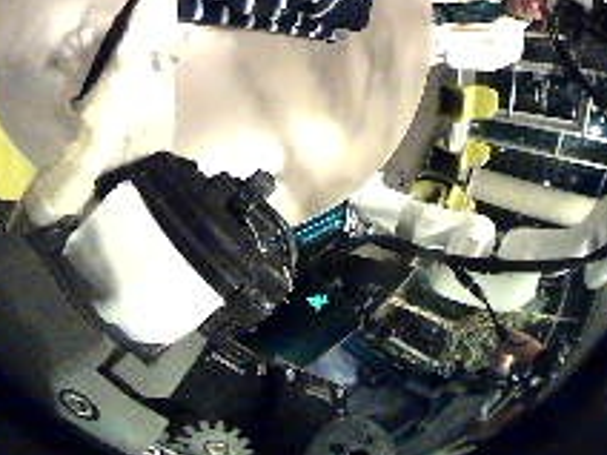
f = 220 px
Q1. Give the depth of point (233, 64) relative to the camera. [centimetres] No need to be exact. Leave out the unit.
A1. 16

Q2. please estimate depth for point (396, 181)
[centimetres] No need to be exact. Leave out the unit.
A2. 236

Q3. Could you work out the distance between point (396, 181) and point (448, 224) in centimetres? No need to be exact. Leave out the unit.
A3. 214

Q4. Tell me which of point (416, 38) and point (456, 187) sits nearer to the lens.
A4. point (416, 38)

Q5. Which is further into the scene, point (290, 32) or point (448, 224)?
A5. point (448, 224)

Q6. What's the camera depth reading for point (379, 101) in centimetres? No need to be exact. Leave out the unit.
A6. 34

